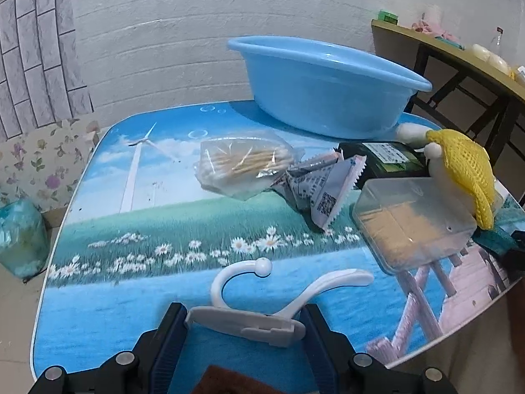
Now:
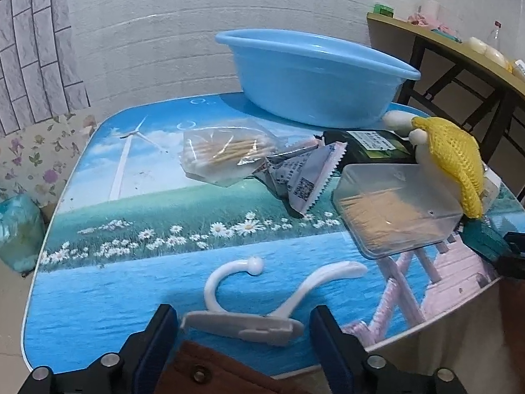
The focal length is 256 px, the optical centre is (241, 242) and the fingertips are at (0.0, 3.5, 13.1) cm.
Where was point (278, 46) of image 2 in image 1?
[292, 54]
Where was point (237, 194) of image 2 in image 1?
[256, 208]
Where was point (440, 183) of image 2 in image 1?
[453, 196]
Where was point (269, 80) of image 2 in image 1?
[283, 89]
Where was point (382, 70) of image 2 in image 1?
[395, 81]
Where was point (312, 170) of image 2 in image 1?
[334, 185]
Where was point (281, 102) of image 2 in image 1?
[295, 112]
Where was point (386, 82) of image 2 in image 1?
[399, 93]
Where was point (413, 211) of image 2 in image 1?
[429, 224]
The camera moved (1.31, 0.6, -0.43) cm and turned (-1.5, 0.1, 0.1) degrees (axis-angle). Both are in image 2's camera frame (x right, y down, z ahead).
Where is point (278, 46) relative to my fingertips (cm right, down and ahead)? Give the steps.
Same point in image 1: (292, 54)
Lens distortion: too large to triangulate
Depth by eye ≈ 16.8 cm
Right of the camera ≈ 3.1 cm
Down from the camera ≈ -16.5 cm
From the fingertips = (right, down, depth) − fingertips = (3.1, -16.5, 16.8) − (0.0, 3.5, 13.1) = (3.1, -20.0, 3.7) cm
Between the fingers? no
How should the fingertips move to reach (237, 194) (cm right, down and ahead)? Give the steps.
Same point in image 1: (256, 208)
Lens distortion: small
With the camera's turn undone = (256, 208) rotated by (1.5, -0.1, -0.1) degrees = (256, 201)
Disparity in x = 256 − 237 = 19 px
Pixels from centre = 256 − 241 = 15 px
Depth = (focal length × move right − pixels from centre × move ahead) ÷ disparity = (256 × 1.31 − 15 × (-0.43)) ÷ 19 = (335.36 − (-6.45)) ÷ 19 = 341.81 ÷ 19 = 18.0 cm
Right of the camera = (x − centre x) × depth ÷ focal length = (237 − 241) × 18.0 ÷ 256 = -0.3 cm
Down from the camera = (y − centre y) × depth ÷ focal length = (194 − 242) × 18.0 ÷ 256 = -3.4 cm
From the fingertips = (right, down, depth) − fingertips = (-0.3, -3.4, 18.0) − (0.0, 3.5, 13.1) = (-0.3, -6.9, 4.9) cm
Between the fingers? no
